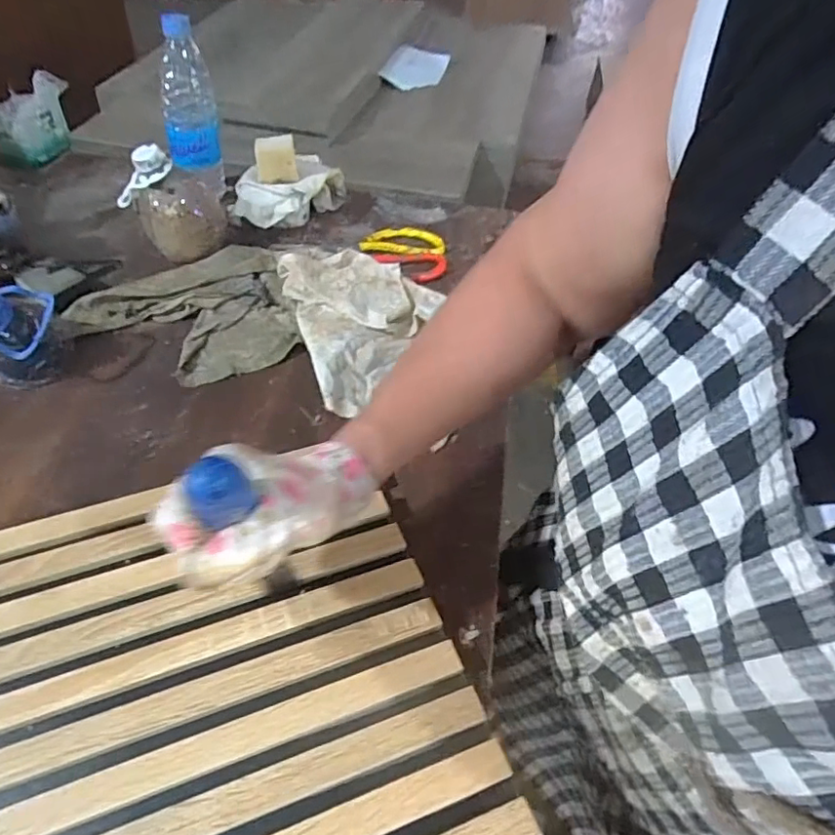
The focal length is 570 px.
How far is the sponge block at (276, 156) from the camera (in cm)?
69.9
